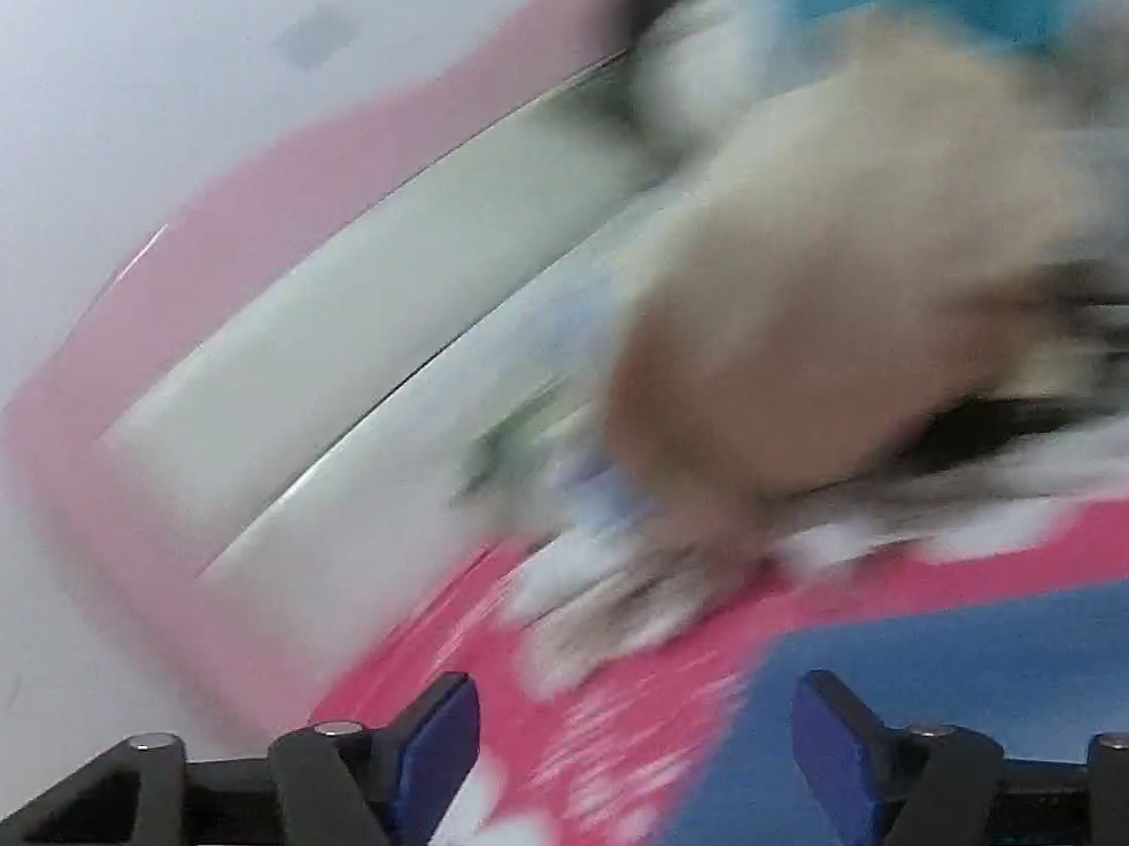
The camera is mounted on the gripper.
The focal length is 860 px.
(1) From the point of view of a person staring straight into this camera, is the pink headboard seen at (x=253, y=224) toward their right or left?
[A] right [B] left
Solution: A
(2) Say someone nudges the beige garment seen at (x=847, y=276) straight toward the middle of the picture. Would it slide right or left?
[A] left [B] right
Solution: A
